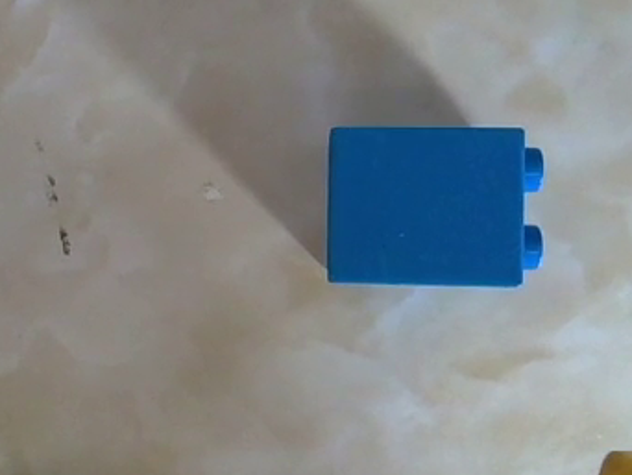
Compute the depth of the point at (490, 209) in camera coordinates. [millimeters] Close to 148 mm.
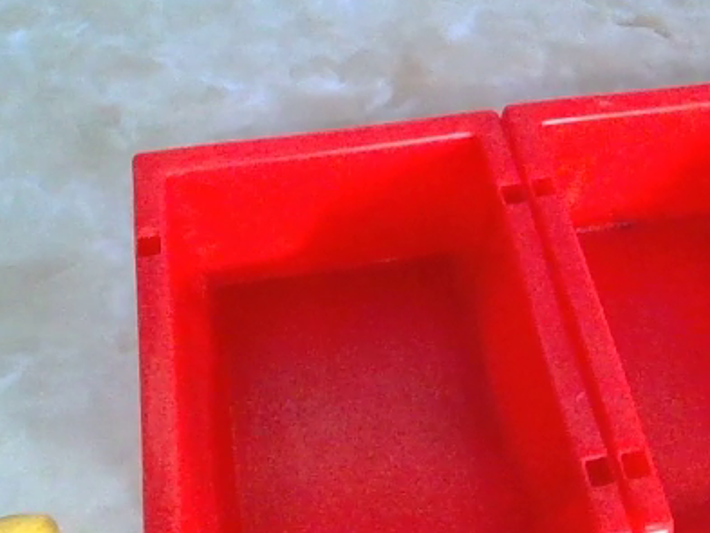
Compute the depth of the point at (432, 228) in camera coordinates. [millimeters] Close to 279 mm.
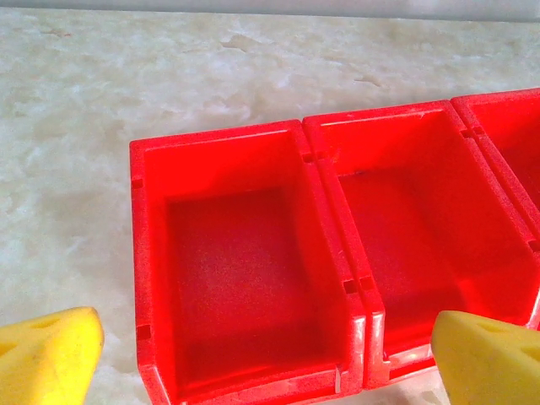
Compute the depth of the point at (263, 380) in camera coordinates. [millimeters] Close to 194 mm.
